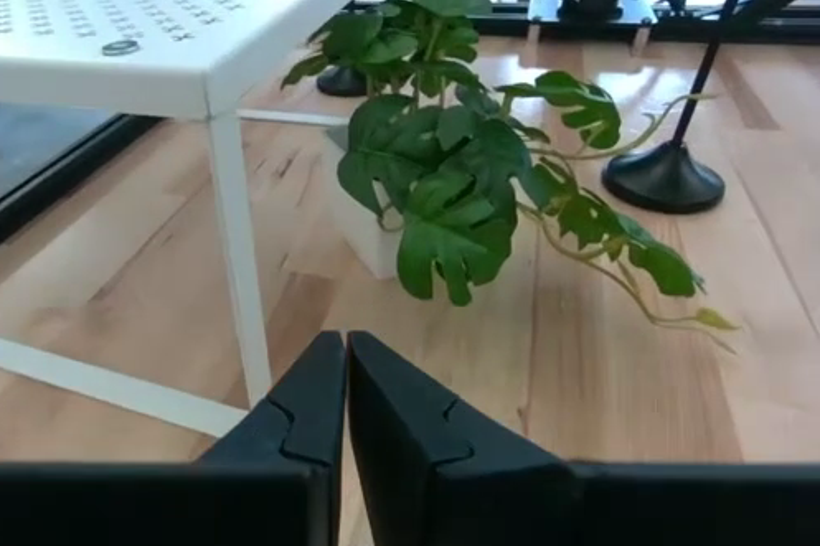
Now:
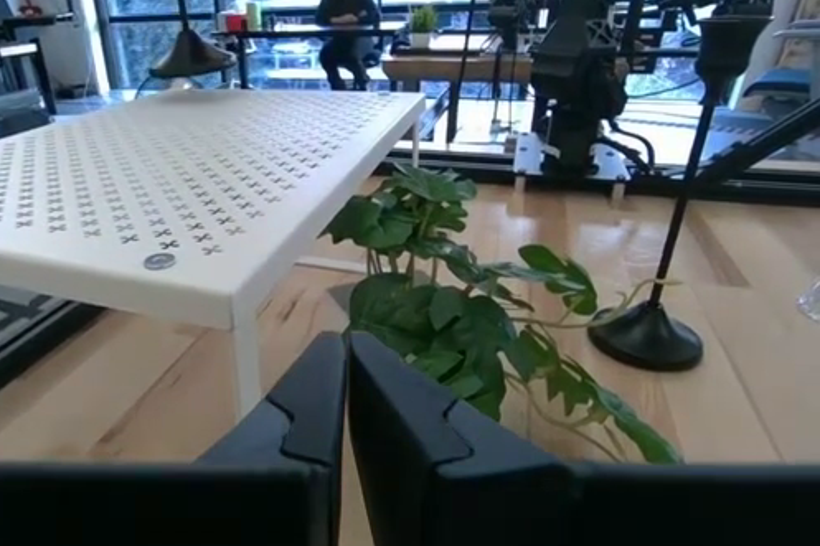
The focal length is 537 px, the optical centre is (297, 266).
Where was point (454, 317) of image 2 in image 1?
[464, 138]
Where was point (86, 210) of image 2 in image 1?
[38, 15]
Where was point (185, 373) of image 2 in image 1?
[178, 232]
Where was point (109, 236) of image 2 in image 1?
[63, 34]
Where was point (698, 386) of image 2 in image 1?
[717, 227]
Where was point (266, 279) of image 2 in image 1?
[247, 65]
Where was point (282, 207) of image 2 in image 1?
[266, 0]
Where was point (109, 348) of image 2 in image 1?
[97, 212]
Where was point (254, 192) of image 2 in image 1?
out of view
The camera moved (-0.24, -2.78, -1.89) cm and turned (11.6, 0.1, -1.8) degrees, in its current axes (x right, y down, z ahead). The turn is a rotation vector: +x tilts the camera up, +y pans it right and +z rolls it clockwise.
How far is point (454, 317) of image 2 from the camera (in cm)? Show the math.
Same point in image 1: (464, 138)
Lens distortion: small
Corrected for the turn = (464, 138) rotated by (-11.6, -0.1, 1.8) degrees = (461, 254)
Shift in y = 254 - 317 = -63 px
Pixels from centre = 254 - 266 = -12 px
Depth = (focal length * move down - pixels from centre * move ahead) / shift = (537 * (-2.78) - (-12) * (-1.89)) / (-63) = (-1492.86 - 22.68) / (-63) = -1515.54 / (-63) = 24.1 cm
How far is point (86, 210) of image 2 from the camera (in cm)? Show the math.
Same point in image 1: (38, 15)
Lens distortion: small
Corrected for the turn = (38, 15) rotated by (-11.6, -0.1, 1.8) degrees = (61, 130)
Shift in y = 130 - 210 = -80 px
Pixels from centre = 130 - 266 = -136 px
Depth = (focal length * move down - pixels from centre * move ahead) / shift = (537 * (-2.78) - (-136) * (-1.89)) / (-80) = (-1492.86 - 257.04) / (-80) = -1749.9 / (-80) = 21.9 cm
